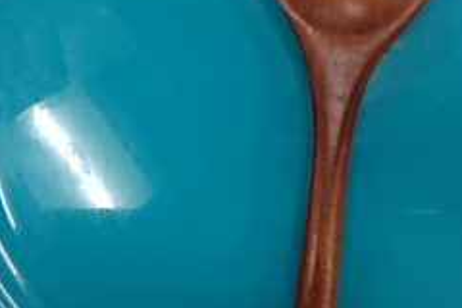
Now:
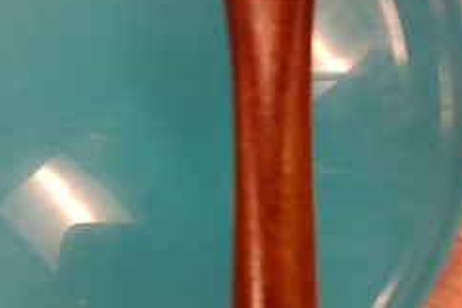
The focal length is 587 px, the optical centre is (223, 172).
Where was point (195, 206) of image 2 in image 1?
[375, 199]
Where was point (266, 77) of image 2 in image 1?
moved
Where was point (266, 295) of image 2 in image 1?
moved
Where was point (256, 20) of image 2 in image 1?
moved
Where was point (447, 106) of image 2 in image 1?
out of view
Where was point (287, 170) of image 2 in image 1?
moved
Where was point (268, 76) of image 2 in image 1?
moved
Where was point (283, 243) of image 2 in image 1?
moved
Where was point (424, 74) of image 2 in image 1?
out of view
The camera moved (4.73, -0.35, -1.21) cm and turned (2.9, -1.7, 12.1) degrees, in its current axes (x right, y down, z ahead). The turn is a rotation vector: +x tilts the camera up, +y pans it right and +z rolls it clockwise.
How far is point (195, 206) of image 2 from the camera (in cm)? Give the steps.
Match in image 1: (375, 199)
Lens distortion: small
With the camera's turn undone = (375, 199) rotated by (-2.9, 1.7, -12.1) degrees = (399, 194)
Shift in x = 399 - 195 = 204 px
Pixels from centre = 399 - 223 = 176 px
Depth = (focal length · move right - pixels from centre · move ahead) / shift = (587 · 4.73 - 176 · (-1.21)) / 204 = (2776.51 - (-212.96)) / 204 = 2989.47 / 204 = 14.7 cm
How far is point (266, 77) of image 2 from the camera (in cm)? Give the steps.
Match in image 1: it moved, so can't triangulate
Estimated depth ≈ 8.0 cm
